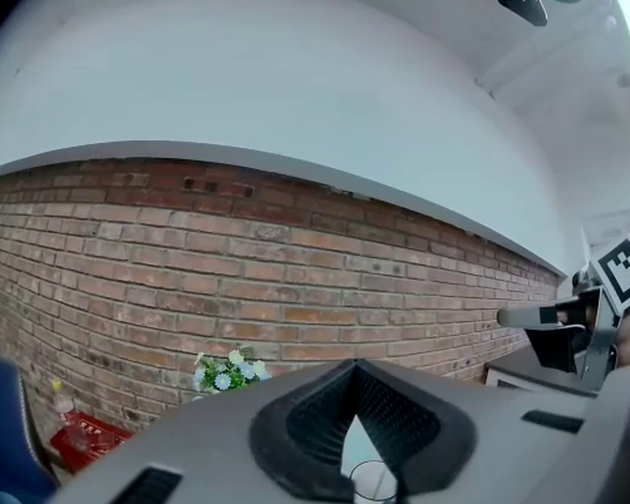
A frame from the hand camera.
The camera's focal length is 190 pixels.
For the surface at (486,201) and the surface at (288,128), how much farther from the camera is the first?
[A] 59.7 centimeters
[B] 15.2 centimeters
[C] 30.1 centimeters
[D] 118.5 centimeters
B
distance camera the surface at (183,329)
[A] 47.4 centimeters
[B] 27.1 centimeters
A
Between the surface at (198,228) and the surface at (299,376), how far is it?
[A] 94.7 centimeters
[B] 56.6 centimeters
B
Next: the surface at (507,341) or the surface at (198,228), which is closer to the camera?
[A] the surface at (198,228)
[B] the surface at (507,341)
A
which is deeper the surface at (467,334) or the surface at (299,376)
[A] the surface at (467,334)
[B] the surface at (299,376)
A
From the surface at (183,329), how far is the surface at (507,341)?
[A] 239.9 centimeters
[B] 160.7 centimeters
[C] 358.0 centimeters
B
